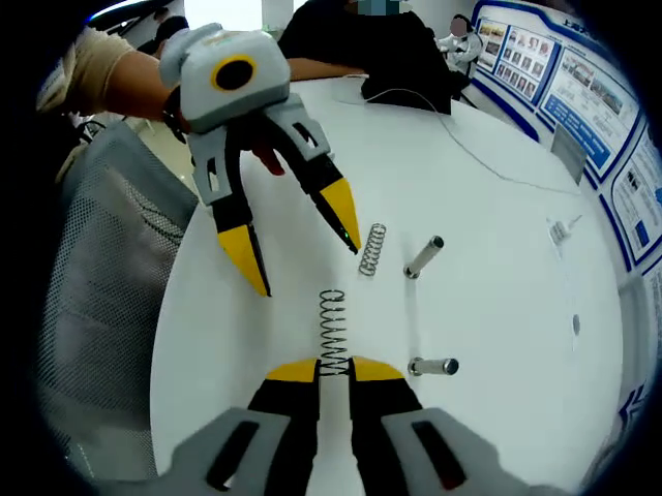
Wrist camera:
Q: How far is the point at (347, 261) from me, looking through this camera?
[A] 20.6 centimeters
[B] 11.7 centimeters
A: A
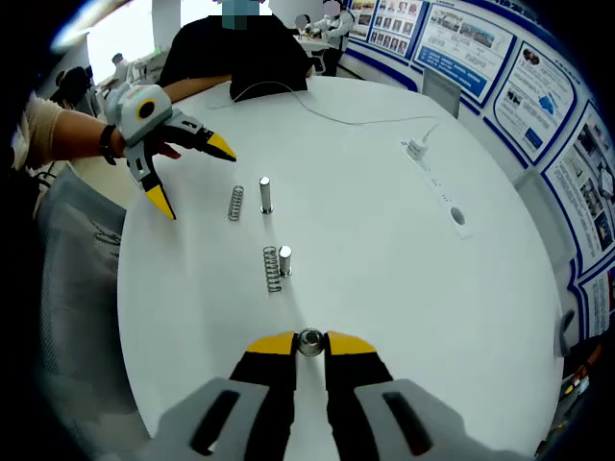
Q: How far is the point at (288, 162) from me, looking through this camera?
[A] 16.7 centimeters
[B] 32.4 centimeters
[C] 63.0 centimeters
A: B
